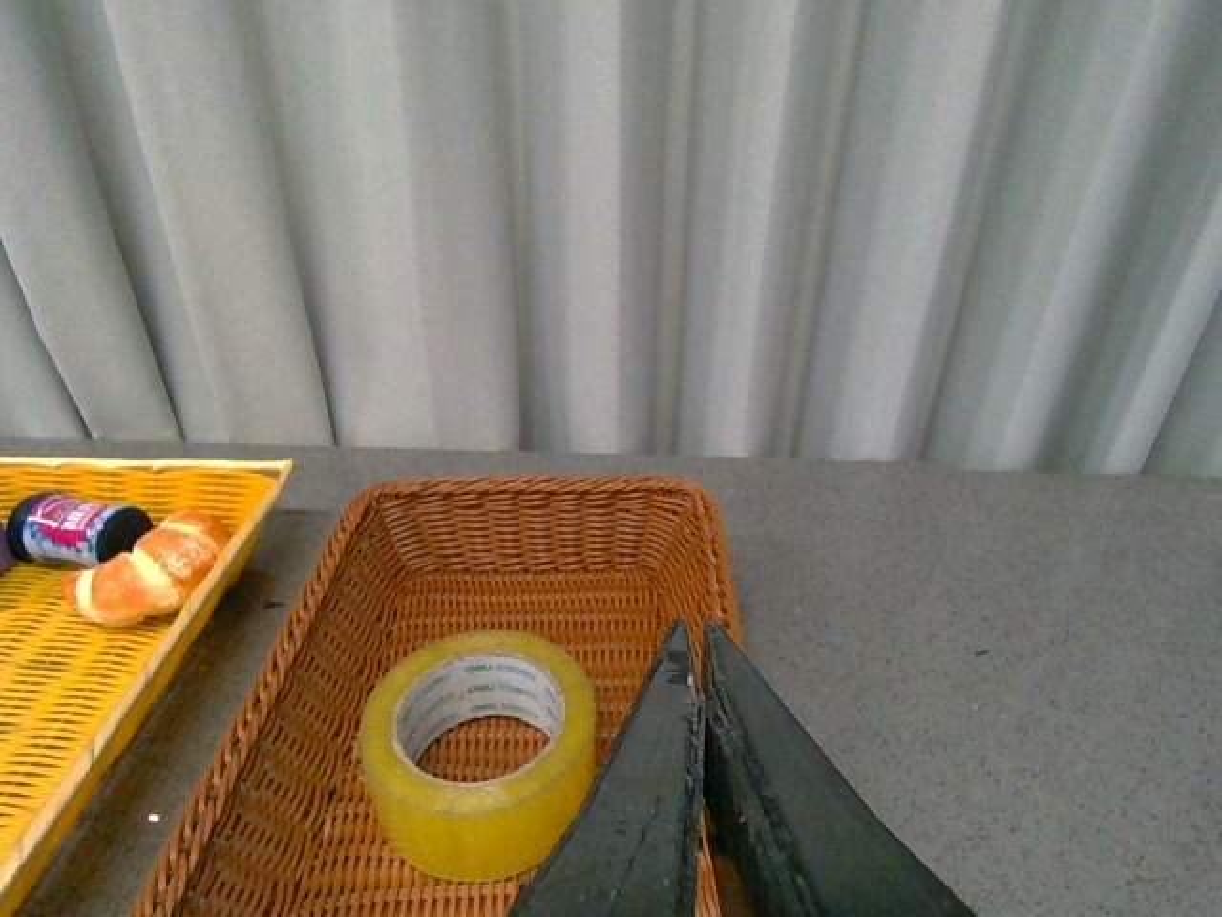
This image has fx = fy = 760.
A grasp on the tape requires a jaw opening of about 10.3 centimetres.
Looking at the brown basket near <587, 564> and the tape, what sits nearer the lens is the tape.
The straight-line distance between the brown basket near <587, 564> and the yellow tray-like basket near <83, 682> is 31.3 centimetres.
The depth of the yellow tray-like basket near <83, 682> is 44.5 centimetres.
